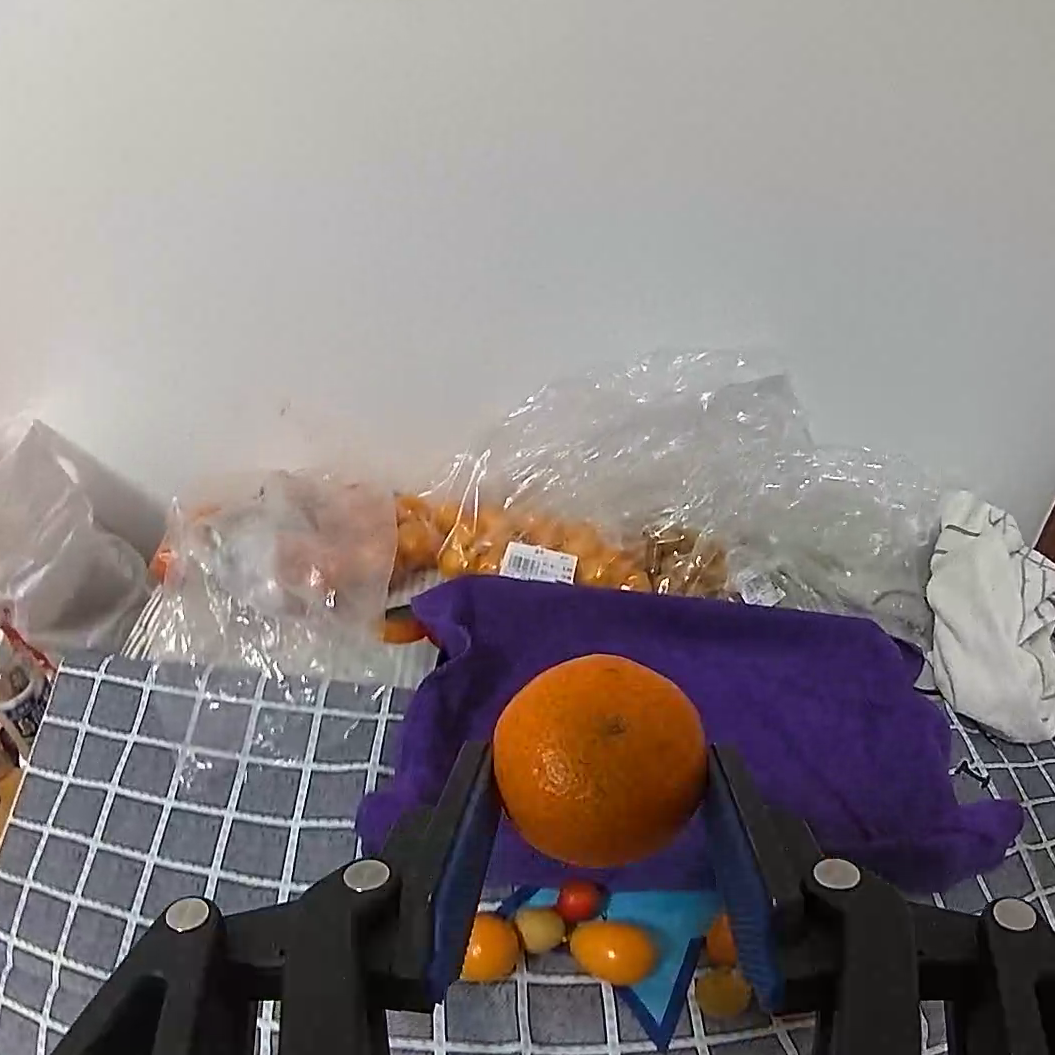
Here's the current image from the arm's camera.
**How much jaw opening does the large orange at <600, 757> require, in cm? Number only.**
3.8

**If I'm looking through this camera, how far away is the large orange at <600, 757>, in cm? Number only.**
10.2

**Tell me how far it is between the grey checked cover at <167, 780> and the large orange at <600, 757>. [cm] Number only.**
33.1

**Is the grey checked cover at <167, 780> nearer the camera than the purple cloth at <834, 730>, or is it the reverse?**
grey checked cover

